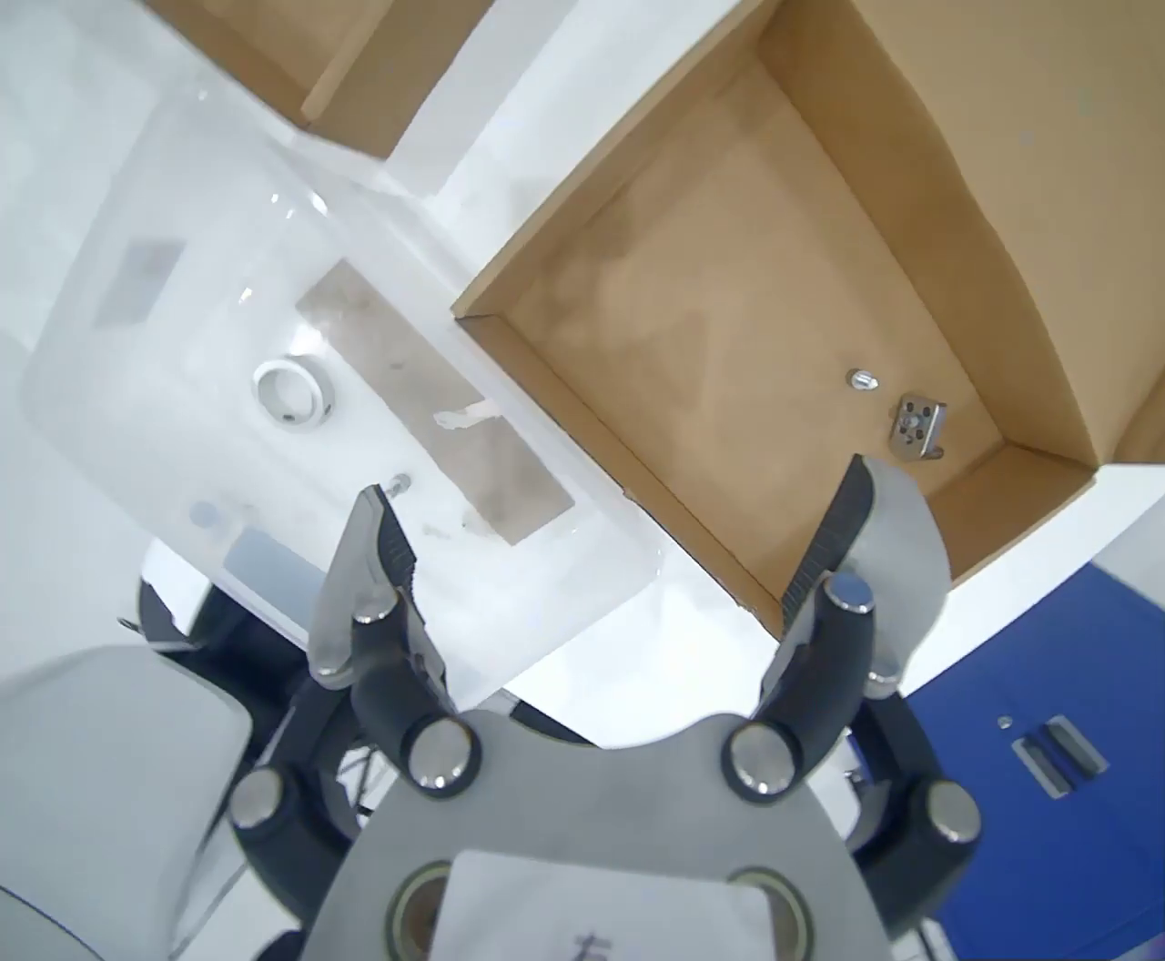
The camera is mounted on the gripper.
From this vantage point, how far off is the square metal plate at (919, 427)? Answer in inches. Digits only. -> 11.0
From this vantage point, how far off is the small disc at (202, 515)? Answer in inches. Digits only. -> 9.4
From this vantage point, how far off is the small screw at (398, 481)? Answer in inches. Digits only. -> 12.2
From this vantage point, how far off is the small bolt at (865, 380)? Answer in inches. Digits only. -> 11.1
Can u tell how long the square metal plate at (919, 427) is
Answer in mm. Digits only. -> 42
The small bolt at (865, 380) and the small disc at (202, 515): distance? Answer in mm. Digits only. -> 414
